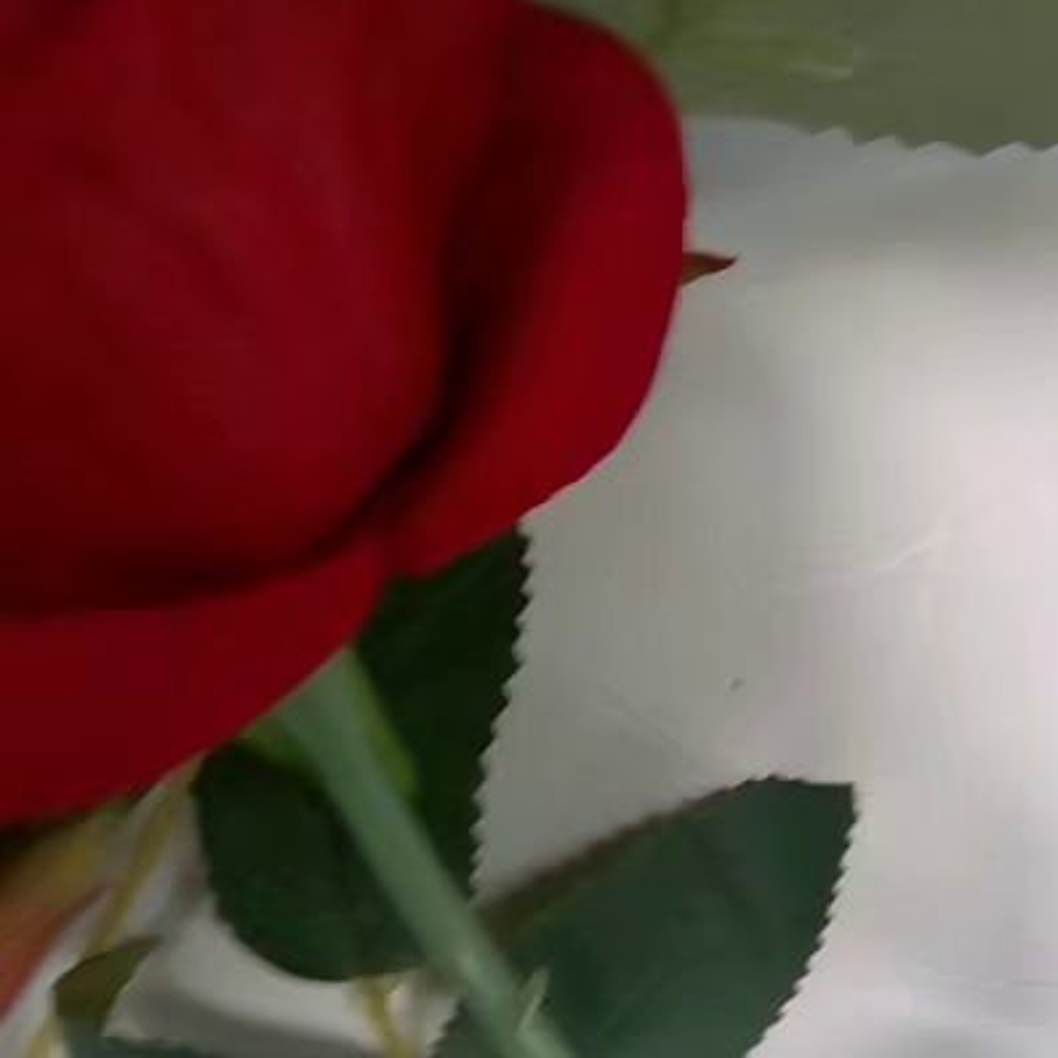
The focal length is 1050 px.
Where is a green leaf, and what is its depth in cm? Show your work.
Pixel: (664, 963)
Edges: (563, 1028), (847, 839)
Apparent size = sqrt((847 - 563)^2 + (1028 - 839)^2) = 341 px
Actual size ≈ 4.0 cm
Depth = focal length * actual size / apparent size = 1050 * 4.0 / 341 = 12.3 cm
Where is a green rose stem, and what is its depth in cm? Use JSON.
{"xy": [331, 720], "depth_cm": 11.5}
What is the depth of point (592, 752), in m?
0.118
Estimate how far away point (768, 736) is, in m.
0.116
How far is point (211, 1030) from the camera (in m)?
0.129
